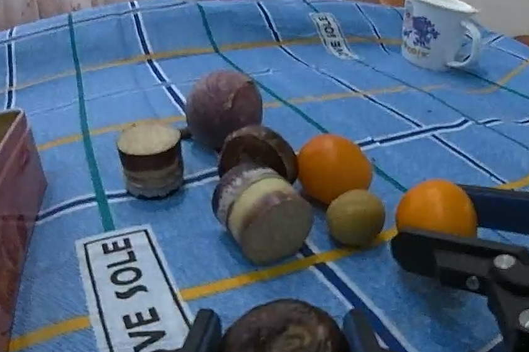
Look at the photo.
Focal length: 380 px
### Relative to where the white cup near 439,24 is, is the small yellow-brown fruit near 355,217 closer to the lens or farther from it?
Closer.

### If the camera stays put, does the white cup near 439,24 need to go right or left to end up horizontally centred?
Left.

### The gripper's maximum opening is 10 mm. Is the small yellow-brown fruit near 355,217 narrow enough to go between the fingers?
No.

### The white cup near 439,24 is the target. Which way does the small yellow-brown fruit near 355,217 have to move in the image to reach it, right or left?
Right.

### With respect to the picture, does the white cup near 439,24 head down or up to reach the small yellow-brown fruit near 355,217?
Down.

